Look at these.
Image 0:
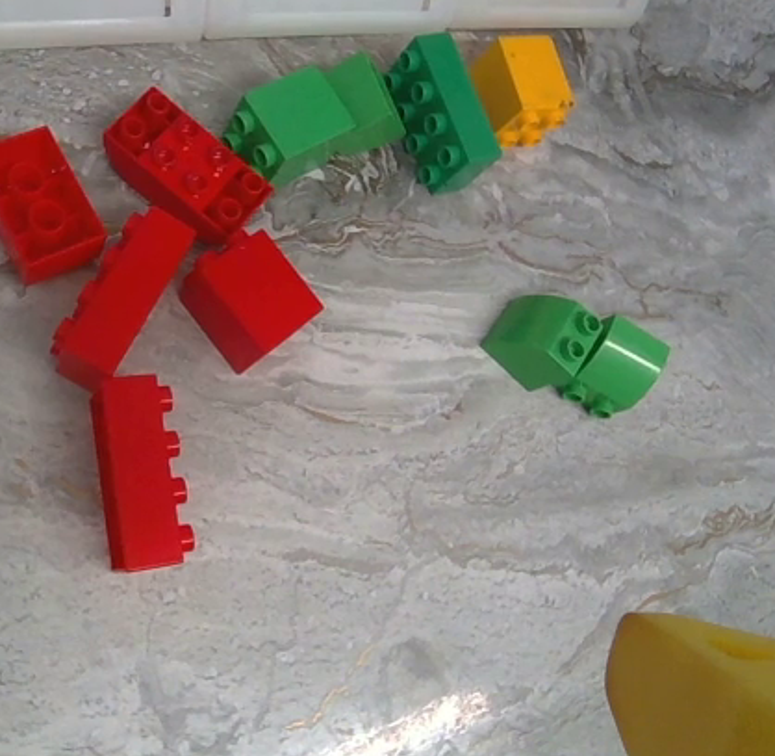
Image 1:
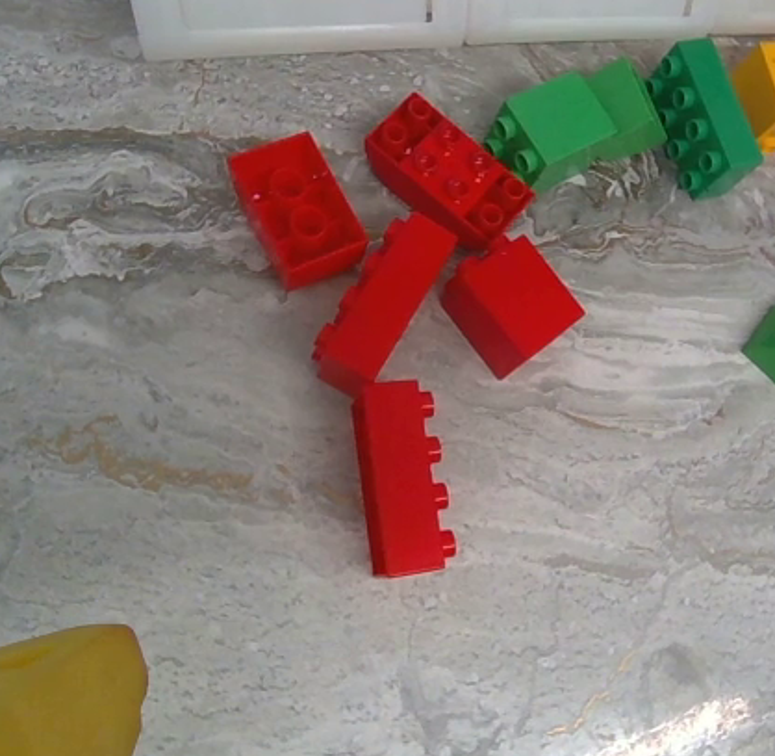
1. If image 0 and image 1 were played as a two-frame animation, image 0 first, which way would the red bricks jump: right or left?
Right
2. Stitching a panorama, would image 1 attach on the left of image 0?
Yes
